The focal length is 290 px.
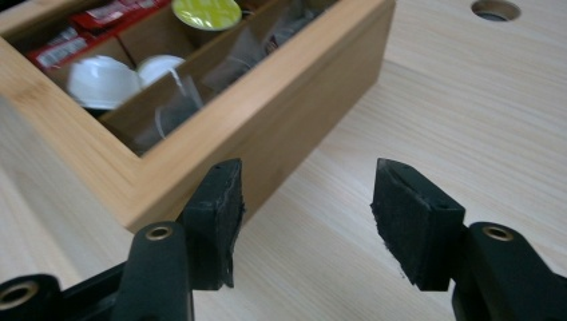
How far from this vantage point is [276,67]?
0.163m

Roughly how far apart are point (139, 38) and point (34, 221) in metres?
0.162

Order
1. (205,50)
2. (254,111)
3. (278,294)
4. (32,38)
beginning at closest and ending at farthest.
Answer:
(254,111), (278,294), (205,50), (32,38)

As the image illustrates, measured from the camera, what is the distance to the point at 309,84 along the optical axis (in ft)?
0.574

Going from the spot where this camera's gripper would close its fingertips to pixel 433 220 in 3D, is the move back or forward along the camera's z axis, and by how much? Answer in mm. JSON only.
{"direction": "back", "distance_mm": 45}

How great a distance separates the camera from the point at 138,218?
11.7 cm

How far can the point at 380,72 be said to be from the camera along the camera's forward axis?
28.2cm

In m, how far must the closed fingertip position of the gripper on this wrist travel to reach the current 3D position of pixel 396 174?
0.039

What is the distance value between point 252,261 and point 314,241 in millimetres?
43

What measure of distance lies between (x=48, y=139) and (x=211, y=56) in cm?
10.9

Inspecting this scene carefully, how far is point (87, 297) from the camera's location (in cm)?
5.9

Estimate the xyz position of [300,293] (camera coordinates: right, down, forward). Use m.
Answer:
(0.010, 0.081, 0.176)

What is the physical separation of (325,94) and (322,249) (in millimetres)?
104

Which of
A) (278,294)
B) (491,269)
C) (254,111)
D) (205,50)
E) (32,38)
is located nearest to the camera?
(491,269)

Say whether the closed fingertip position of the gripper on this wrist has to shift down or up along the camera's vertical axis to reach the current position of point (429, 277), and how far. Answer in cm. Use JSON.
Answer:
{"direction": "down", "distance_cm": 2.3}

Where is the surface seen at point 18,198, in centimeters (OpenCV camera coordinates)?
(-21.1, 3.1, 23.0)

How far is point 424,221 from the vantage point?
6.9 centimetres

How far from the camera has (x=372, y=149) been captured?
23.1cm

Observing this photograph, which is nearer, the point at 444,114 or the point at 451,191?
the point at 451,191

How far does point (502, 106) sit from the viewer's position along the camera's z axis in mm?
246

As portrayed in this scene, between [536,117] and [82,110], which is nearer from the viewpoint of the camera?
[82,110]

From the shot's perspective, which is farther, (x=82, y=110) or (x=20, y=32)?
(x=20, y=32)

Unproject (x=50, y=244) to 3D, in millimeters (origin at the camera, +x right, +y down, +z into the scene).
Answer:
(-167, 60, 206)

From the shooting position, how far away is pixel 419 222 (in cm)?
7.1

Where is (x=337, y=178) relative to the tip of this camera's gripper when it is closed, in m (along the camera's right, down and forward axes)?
(0.032, 0.007, 0.106)

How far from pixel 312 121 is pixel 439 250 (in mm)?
145

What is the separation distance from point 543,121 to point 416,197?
0.798ft
